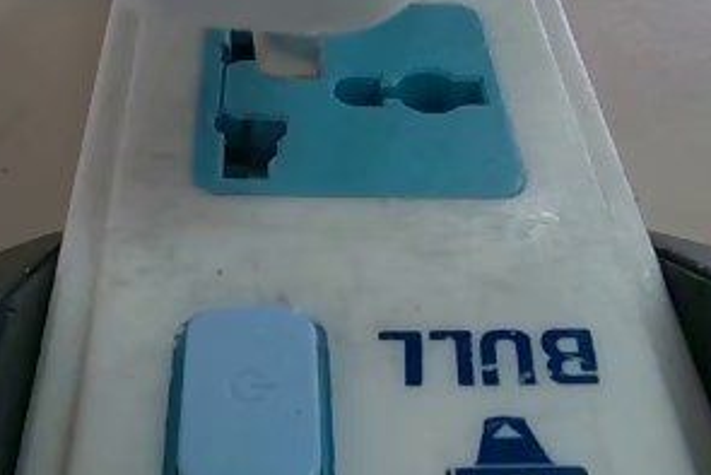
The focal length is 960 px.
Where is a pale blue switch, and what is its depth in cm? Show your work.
Location: (254, 408)
Opposite edges: (179, 417), (321, 417)
Size in the image = 321 - 179 = 142 px
Real size ≈ 1.1 cm
Depth = focal length × real size / size in the image = 960 × 1.1 / 142 = 7.4 cm
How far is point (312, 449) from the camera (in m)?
0.071
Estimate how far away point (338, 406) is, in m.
0.077
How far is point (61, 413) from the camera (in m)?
0.076
